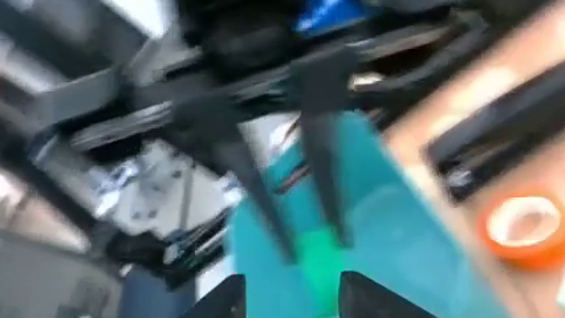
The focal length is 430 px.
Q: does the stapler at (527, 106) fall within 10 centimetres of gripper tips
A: No
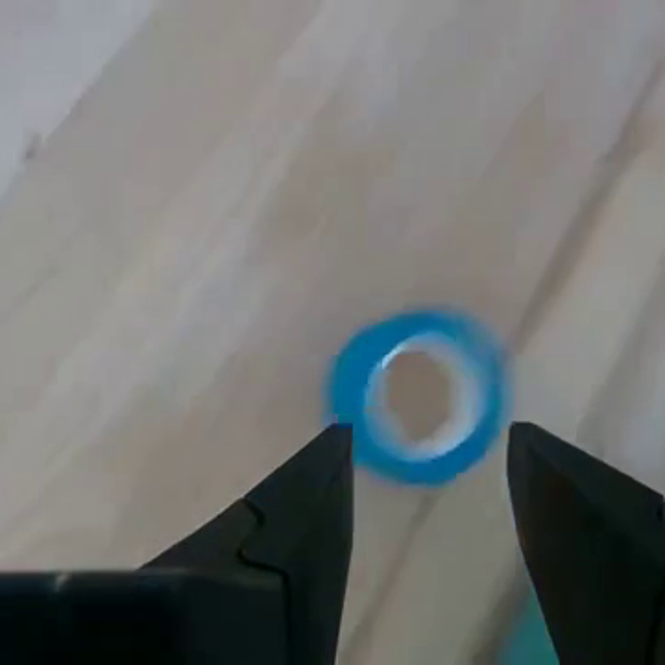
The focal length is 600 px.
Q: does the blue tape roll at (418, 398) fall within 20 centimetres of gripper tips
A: Yes
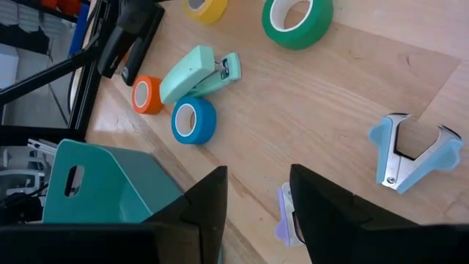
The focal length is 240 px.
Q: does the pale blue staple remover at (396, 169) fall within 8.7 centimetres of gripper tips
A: No
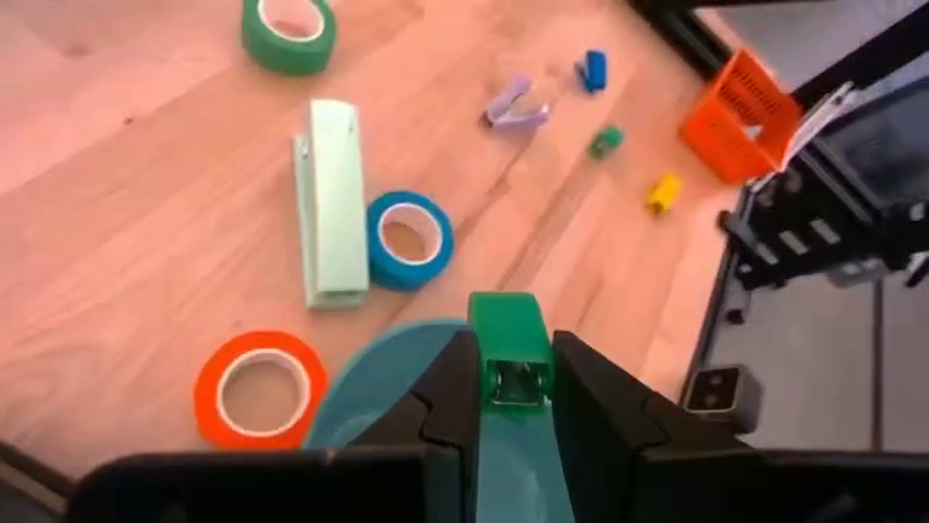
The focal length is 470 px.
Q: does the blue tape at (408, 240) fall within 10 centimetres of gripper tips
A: No
